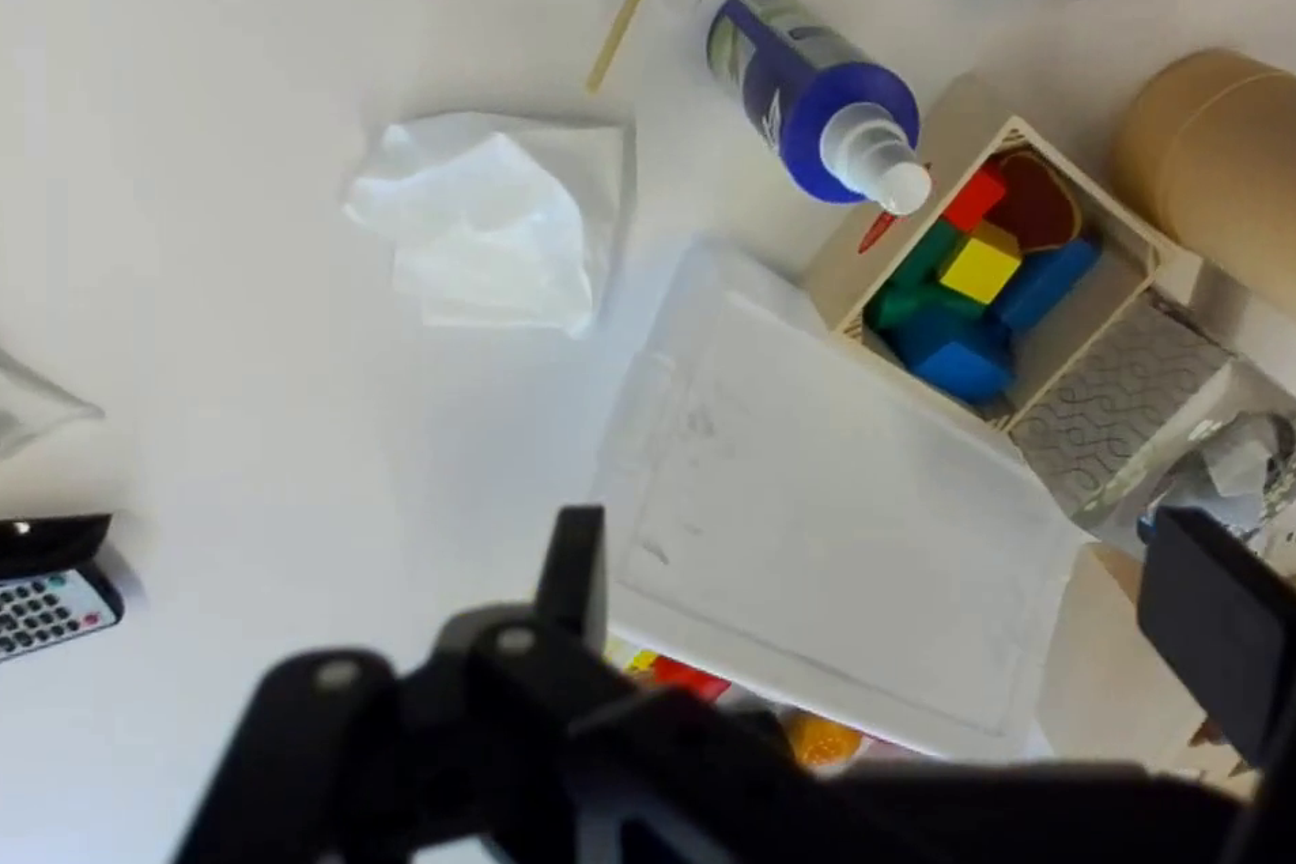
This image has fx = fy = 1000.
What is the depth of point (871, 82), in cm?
35.5
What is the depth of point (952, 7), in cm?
48.8
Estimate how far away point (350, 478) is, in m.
0.57
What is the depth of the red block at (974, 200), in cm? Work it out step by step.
Real span ≈ 3.3 cm
Opposite edges: (952, 224), (999, 174)
Span in the image = √((999 - 952)² + (224 - 174)²) = 69 px
Distance = focal length × real span / span in the image = 1000 × 3.3 / 69 = 47.8 cm
